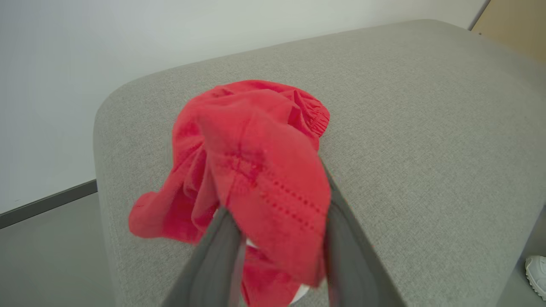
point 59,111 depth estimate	413 mm
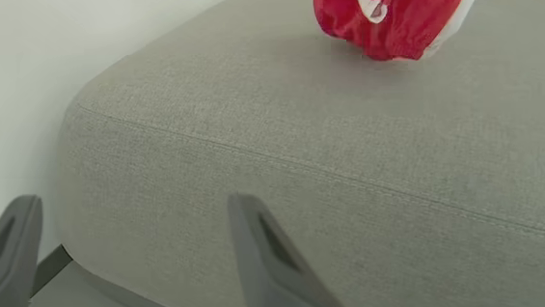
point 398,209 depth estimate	411 mm
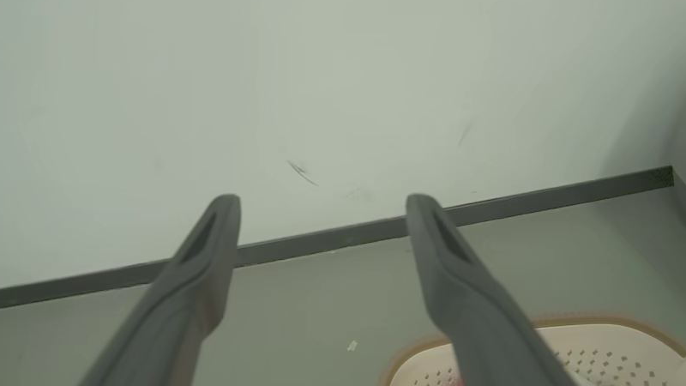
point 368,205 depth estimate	717 mm
